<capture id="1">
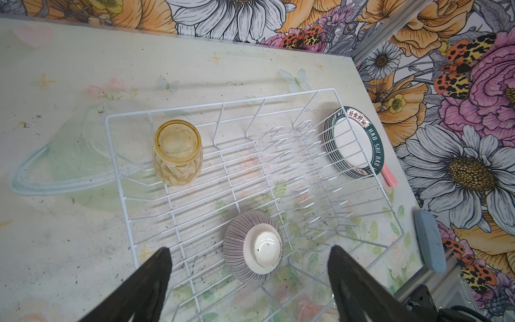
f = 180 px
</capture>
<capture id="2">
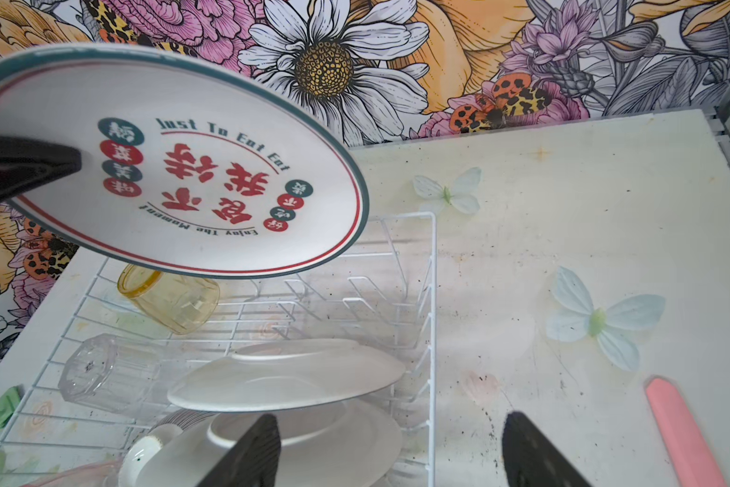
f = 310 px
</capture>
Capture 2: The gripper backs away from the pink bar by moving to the left.
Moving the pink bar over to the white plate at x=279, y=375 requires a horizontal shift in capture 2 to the left.
